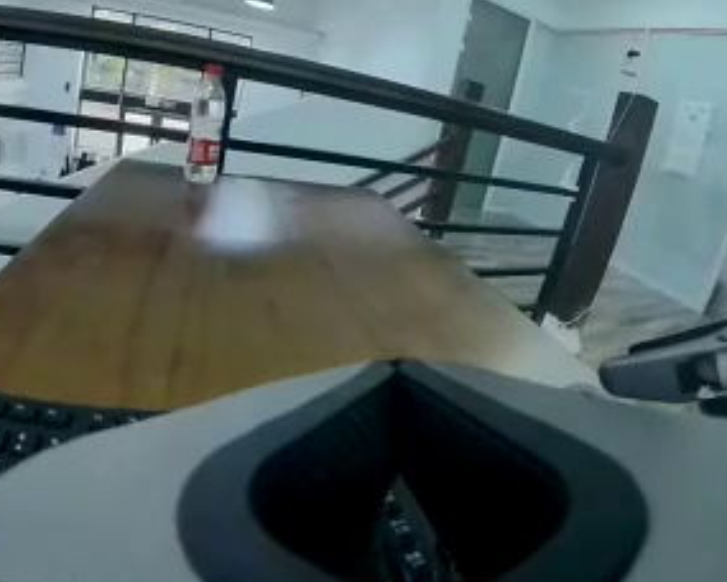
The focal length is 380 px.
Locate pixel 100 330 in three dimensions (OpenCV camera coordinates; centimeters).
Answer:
(-21.8, 4.3, 29.9)

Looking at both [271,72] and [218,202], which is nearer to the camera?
[218,202]

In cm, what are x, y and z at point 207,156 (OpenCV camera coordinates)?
(-30.4, -24.6, 68.1)

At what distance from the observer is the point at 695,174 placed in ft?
8.241

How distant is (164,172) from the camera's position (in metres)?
0.711

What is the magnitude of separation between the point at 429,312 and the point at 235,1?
7.168 meters

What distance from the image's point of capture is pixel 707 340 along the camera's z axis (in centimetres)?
18.3

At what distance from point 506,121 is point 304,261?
2.981 feet

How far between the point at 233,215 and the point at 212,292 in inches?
9.44

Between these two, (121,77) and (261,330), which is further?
(121,77)

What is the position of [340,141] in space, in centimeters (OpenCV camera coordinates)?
(-15.2, -93.2, 228.9)

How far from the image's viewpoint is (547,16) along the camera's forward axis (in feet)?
10.606

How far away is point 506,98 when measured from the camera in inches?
146.30

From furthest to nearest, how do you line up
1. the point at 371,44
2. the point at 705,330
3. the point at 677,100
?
the point at 371,44
the point at 677,100
the point at 705,330

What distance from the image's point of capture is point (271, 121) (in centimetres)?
203.5

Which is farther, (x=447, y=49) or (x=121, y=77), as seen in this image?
(x=121, y=77)

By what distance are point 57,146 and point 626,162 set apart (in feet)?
25.934

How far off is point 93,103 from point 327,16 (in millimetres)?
4360

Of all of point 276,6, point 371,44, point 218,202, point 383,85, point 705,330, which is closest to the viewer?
point 705,330

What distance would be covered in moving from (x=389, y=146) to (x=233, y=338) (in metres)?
2.386

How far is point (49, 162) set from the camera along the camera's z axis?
5496 millimetres

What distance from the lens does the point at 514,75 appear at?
142.16 inches

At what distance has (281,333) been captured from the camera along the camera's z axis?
36.9 cm
